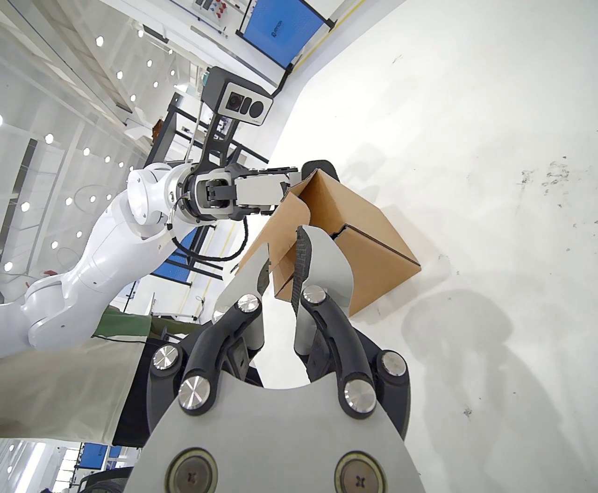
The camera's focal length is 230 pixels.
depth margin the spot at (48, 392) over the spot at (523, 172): 15.5 inches
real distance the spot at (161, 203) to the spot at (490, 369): 12.7 inches
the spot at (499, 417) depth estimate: 3.8 inches
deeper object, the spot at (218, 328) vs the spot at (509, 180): the spot at (509, 180)
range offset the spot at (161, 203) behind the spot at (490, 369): 6.2 inches
